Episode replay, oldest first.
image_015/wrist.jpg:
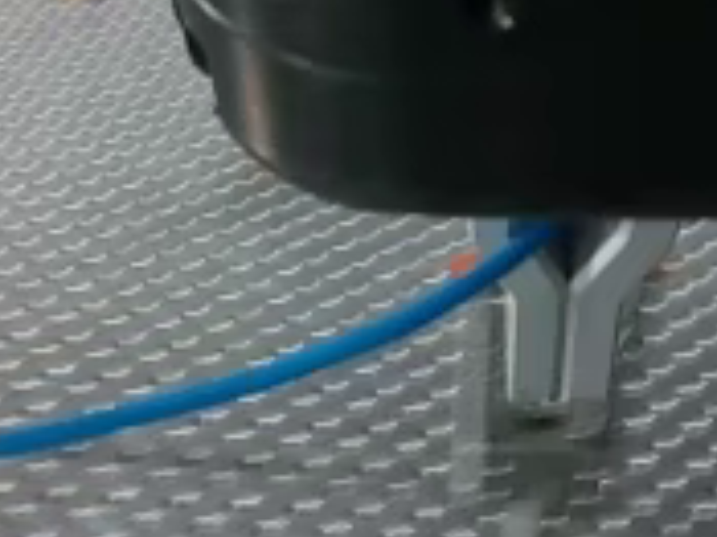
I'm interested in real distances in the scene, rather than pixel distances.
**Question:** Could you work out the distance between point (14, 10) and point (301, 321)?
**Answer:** 12.9 in

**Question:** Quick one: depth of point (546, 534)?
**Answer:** I'd say 15.2 in.

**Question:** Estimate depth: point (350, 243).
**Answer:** Point (350, 243) sits about 20.5 in away.

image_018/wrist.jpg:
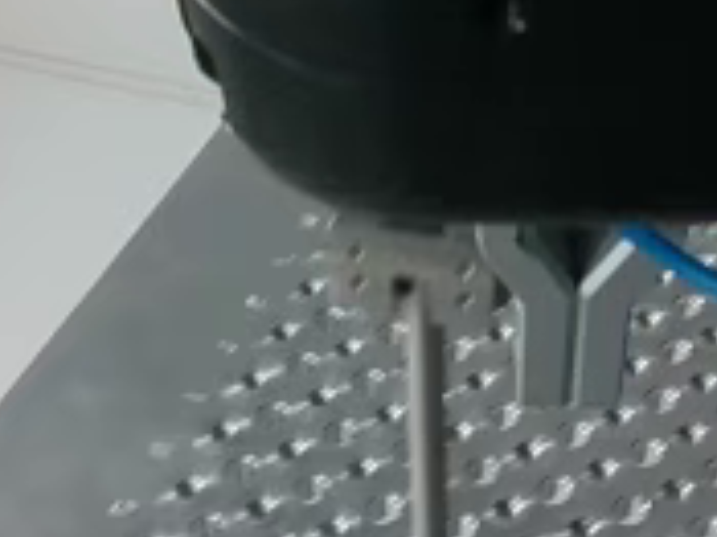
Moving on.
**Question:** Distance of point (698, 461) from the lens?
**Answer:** The depth is 12.6 in.

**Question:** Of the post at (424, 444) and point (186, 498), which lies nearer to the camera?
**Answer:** The post at (424, 444).

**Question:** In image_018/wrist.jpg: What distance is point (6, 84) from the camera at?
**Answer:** It's about 66.4 in away.

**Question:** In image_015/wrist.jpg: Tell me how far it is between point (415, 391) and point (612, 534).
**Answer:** Best guess: 3.6 in.

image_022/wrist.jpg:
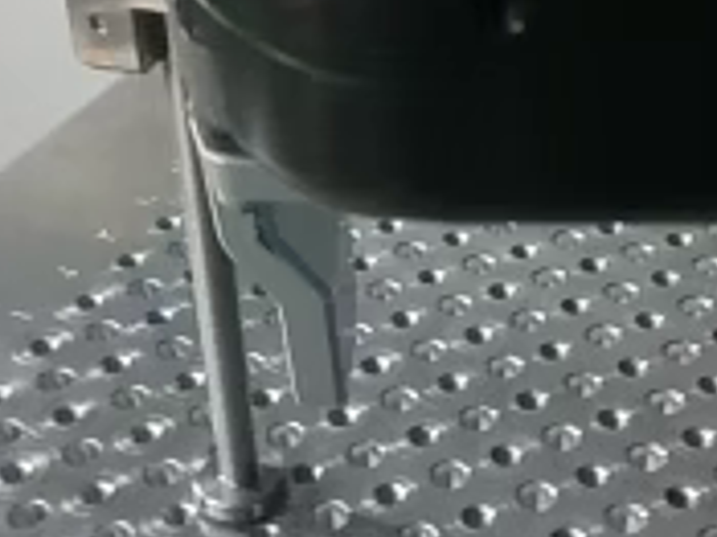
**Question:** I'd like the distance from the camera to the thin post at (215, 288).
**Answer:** It's roughly 9.3 in from the lens.

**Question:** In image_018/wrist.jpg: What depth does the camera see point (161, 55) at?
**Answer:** Roughly 62.4 in.

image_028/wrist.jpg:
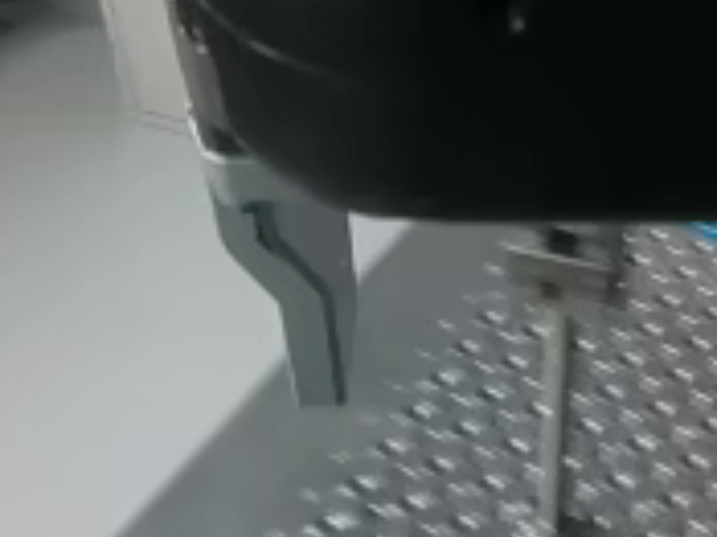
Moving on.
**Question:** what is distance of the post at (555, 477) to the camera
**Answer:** 15.2 in or so.

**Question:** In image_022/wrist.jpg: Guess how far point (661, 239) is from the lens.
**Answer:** It's 13.5 in away.

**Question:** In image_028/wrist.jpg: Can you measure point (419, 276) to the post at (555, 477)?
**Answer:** approx 6.0 in

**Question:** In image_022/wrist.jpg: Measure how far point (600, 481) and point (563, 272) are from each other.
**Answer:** My estimate is 3.0 in.

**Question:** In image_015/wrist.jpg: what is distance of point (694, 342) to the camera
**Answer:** 18.4 in from the camera.

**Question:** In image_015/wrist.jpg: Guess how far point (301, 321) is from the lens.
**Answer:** Its depth is about 18.9 in.

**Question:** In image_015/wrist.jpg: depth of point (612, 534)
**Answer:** Depth: 15.3 in.

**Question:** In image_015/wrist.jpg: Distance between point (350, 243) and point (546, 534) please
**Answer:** I'd say 6.9 in.

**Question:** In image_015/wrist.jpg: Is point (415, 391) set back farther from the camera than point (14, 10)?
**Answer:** no

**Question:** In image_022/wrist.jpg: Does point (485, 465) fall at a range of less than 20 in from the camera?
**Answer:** yes

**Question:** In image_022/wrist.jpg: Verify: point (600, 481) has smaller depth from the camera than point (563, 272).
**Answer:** yes

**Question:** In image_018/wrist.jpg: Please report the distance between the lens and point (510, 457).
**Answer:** It's about 12.9 in away.

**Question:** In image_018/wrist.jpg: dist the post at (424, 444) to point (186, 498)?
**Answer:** It's about 3.7 in.

